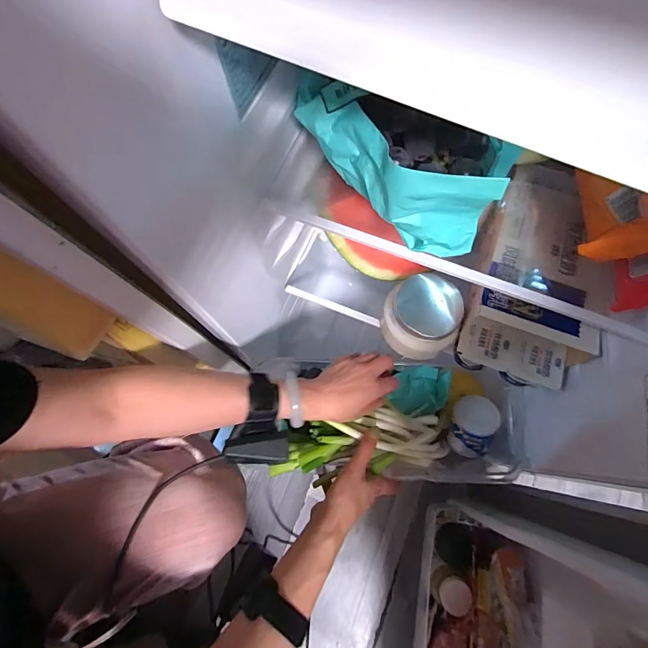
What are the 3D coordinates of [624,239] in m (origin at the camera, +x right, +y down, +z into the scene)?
(0.252, -0.071, 0.300)

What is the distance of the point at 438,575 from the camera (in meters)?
0.510

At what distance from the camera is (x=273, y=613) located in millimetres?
352

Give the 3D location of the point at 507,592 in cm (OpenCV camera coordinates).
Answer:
(20.7, 30.0, 42.0)

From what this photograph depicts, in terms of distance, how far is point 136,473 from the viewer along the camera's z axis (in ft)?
1.386

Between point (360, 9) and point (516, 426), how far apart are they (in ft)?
1.760

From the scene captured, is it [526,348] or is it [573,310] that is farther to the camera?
[526,348]

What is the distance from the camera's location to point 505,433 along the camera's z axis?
0.520 m

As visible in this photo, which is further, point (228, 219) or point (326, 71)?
point (228, 219)

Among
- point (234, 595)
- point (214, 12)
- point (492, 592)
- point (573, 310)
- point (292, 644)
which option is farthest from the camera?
point (492, 592)

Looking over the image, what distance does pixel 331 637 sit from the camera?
0.647 metres

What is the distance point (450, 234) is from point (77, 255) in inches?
10.63

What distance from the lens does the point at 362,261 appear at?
0.449m

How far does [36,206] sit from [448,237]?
0.899 feet

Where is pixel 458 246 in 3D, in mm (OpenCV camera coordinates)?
(112, -65, 305)

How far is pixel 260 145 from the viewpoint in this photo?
0.319 m

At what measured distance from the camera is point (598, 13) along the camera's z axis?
11.7 centimetres

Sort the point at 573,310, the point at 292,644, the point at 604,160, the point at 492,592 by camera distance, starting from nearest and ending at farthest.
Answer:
the point at 604,160, the point at 573,310, the point at 292,644, the point at 492,592

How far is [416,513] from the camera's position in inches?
28.48

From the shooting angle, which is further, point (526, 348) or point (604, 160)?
point (526, 348)

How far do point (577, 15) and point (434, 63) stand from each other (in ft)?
0.160

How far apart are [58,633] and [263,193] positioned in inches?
19.98

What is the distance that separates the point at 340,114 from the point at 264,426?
31.8 centimetres
